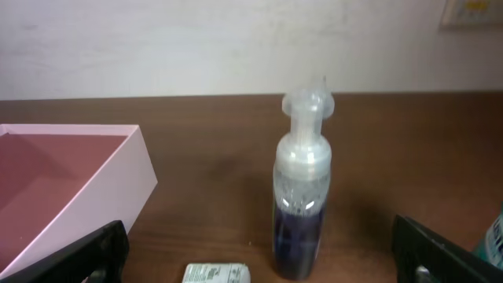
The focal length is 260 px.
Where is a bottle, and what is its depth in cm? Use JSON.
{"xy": [302, 150], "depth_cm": 17.9}
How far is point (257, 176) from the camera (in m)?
0.364
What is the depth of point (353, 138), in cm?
43.5
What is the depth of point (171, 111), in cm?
56.1
